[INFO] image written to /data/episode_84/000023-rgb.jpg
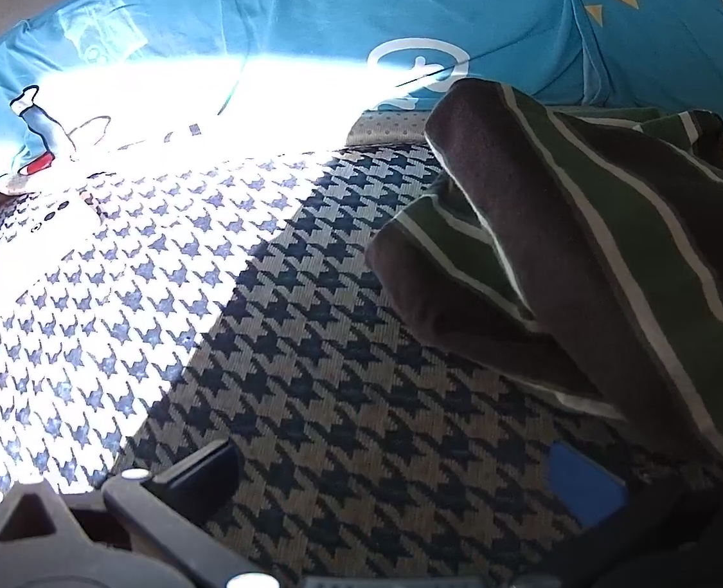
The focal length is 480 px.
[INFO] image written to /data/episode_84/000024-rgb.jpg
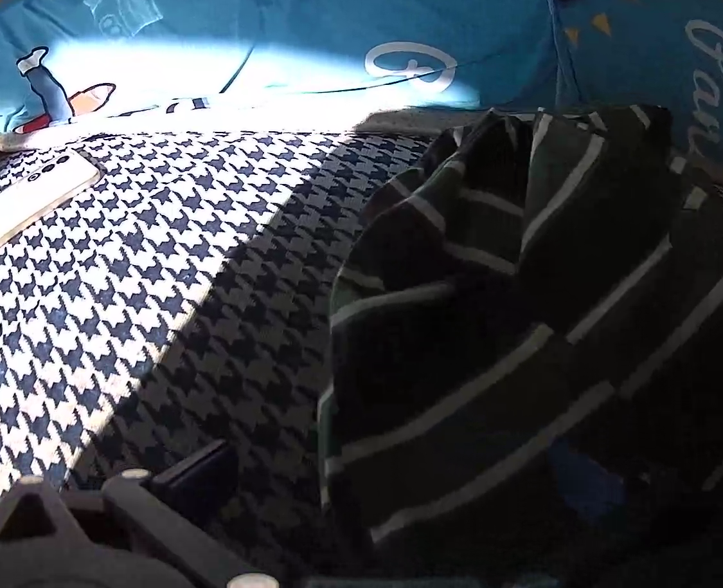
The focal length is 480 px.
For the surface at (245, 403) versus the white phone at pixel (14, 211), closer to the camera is the surface at (245, 403).
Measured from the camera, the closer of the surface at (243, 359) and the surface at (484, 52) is the surface at (243, 359).
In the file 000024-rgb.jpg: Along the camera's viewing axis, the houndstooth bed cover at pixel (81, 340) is 0.232 meters out.
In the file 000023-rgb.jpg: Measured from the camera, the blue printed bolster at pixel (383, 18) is 0.318 meters away.
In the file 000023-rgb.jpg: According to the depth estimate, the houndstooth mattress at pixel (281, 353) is 0.235 meters from the camera.
